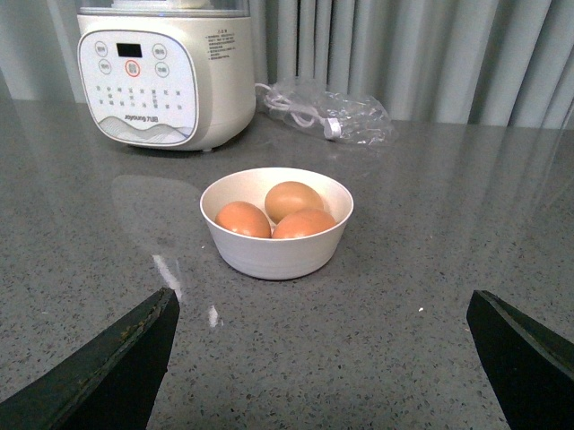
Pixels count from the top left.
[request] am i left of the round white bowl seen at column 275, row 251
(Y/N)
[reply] N.
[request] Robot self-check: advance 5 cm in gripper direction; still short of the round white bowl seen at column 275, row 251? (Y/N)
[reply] Y.
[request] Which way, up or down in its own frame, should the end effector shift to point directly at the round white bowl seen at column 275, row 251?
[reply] Down.
